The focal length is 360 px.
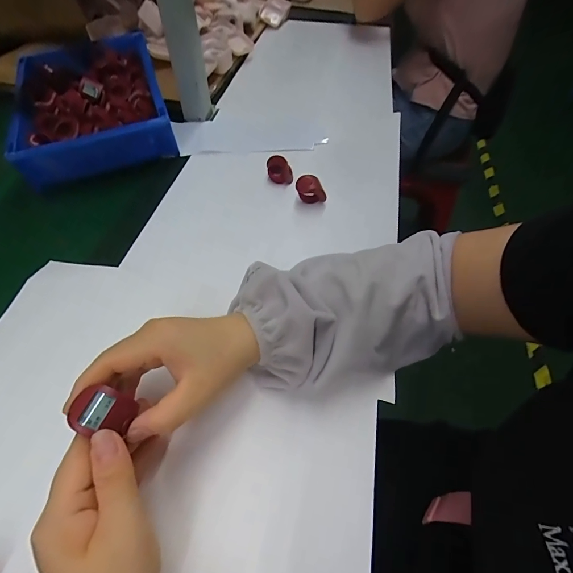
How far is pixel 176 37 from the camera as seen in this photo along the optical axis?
522 mm

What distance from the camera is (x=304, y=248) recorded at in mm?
761

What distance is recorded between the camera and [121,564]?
19.0 cm

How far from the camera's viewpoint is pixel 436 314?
309 mm

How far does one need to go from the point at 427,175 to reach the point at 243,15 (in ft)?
2.031

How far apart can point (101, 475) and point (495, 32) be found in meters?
0.985

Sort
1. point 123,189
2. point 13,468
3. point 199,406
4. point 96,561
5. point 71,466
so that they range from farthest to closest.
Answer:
1. point 13,468
2. point 123,189
3. point 199,406
4. point 71,466
5. point 96,561

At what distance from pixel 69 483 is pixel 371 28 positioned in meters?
1.052

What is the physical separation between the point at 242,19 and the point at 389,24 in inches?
13.47

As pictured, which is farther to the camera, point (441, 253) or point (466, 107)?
point (466, 107)

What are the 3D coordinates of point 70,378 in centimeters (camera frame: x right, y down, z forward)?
(-46.2, 19.8, 76.6)

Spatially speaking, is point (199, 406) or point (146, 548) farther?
point (199, 406)

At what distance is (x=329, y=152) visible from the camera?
1.991 ft

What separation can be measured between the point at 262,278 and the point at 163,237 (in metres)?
0.488

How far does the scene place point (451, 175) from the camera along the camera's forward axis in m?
1.037

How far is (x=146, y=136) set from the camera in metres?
0.502

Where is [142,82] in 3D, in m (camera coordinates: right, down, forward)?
(-0.240, -0.340, 0.596)

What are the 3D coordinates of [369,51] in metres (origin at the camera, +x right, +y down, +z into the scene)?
(0.234, -0.657, 1.002)

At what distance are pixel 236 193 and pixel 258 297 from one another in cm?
40.7

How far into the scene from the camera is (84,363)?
0.783 meters

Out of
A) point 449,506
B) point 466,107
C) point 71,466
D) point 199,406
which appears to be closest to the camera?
point 71,466

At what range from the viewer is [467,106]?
33.67 inches

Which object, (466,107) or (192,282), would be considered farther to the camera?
(466,107)
